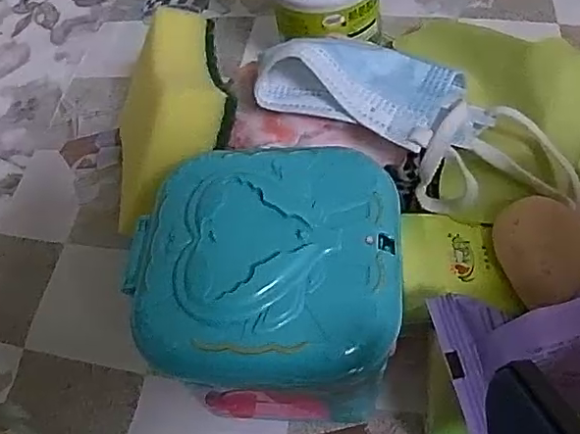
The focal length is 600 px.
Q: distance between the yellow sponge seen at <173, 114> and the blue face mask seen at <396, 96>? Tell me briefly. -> About 8.5 centimetres, straight-line.
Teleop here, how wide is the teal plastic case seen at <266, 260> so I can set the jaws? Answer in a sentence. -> I'd say 8.6 centimetres.
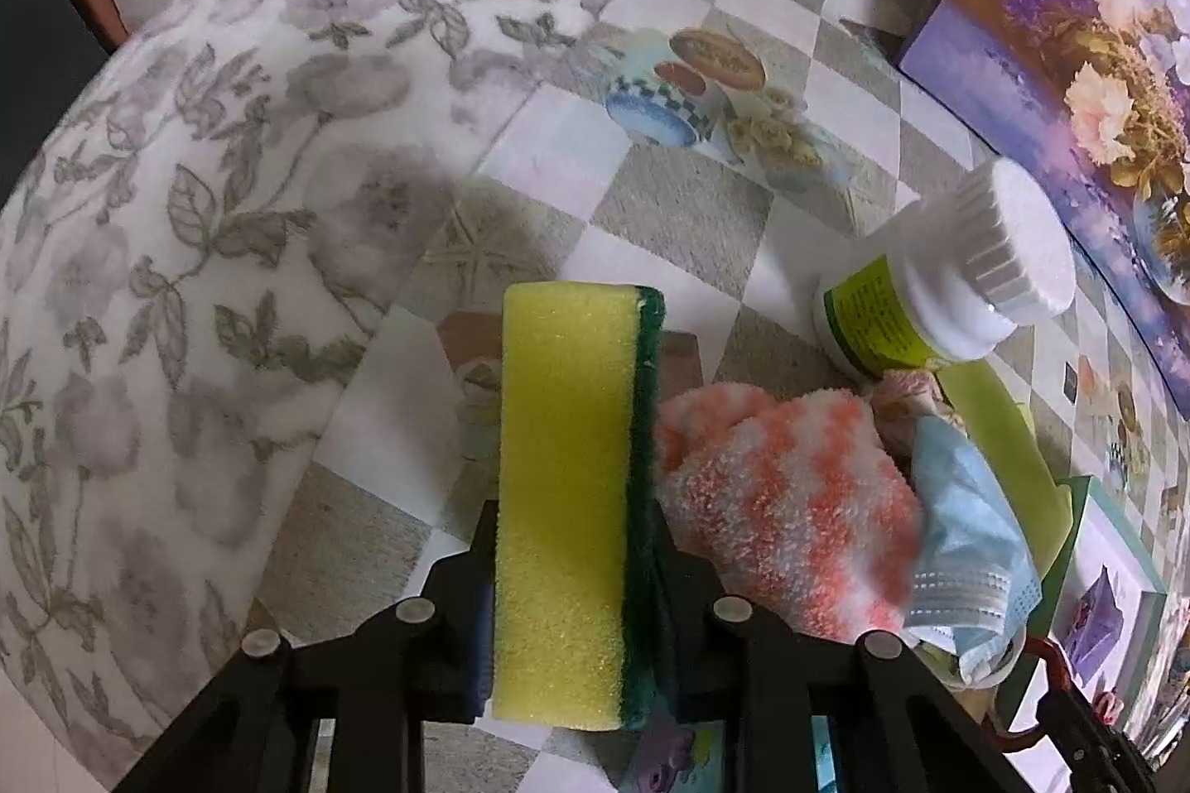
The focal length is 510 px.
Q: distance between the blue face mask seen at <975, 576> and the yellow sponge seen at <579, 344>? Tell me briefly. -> About 10.8 centimetres, straight-line.
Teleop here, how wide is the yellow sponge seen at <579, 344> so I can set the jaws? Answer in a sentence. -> I'd say 2.7 centimetres.
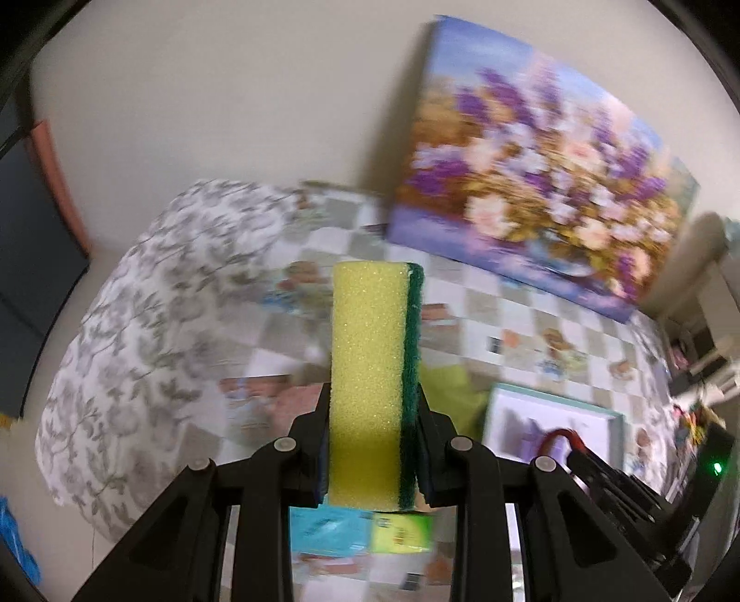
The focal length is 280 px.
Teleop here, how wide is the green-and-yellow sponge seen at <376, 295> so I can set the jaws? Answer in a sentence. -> I'd say 2.9 centimetres.
